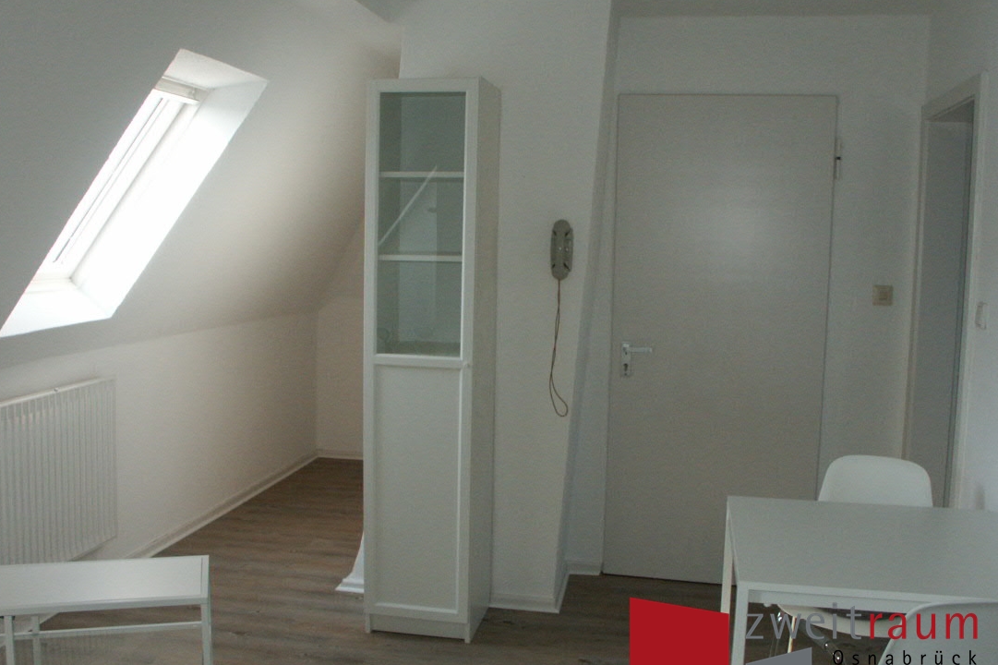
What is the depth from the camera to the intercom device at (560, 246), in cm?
359.0
